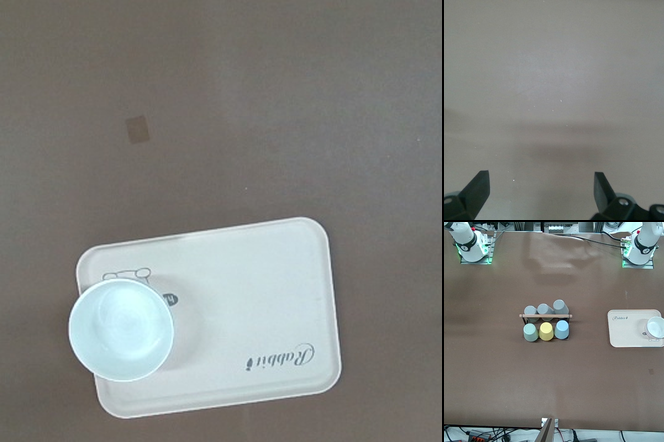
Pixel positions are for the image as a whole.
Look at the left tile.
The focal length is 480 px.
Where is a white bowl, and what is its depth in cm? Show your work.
Location: (120, 331)
Endpoints: (68, 331), (173, 331)
Apparent size = 173 - 68 = 105 px
Physical size ≈ 12.0 cm
Depth = focal length × physical size / apparent size = 480 × 12.0 / 105 = 54.9 cm
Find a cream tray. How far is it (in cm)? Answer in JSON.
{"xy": [275, 298], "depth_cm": 58.5}
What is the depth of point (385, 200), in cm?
56.7
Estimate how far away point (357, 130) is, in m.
0.557
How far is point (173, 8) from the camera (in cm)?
54.4
